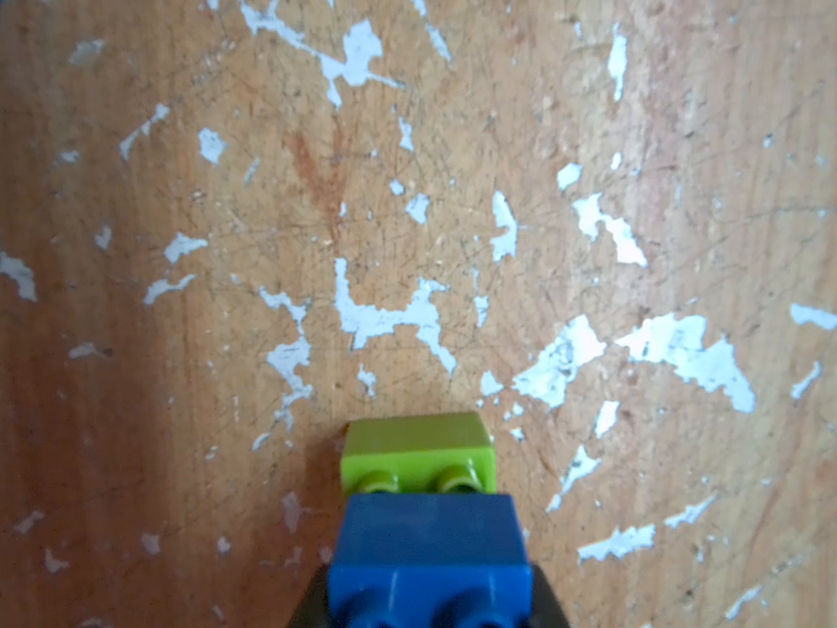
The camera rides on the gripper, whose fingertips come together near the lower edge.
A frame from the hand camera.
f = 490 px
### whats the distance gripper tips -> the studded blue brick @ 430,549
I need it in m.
0.022

